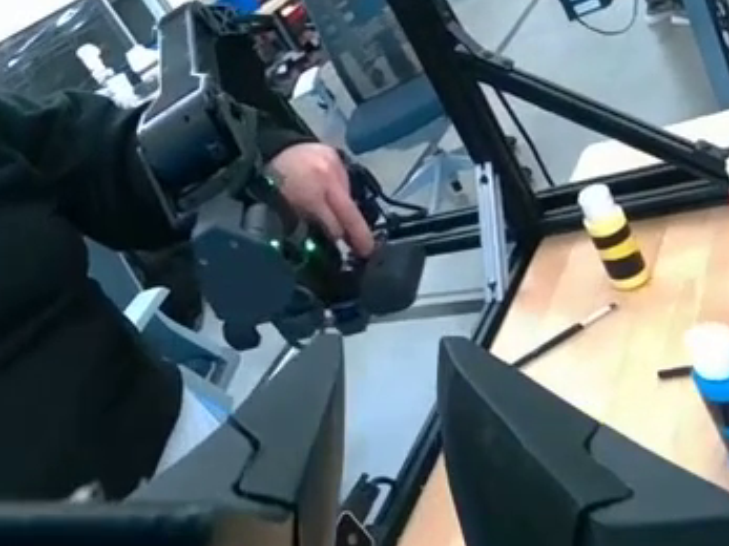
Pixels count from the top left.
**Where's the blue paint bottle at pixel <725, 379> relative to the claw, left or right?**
Looks like right.

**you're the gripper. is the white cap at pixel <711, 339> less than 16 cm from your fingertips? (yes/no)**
No.

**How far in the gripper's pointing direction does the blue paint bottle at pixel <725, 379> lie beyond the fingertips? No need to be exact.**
About 24 cm along the axis.

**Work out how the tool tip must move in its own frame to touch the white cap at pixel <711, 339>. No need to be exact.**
Move the gripper 21 cm right, 13 cm down and 25 cm forward.

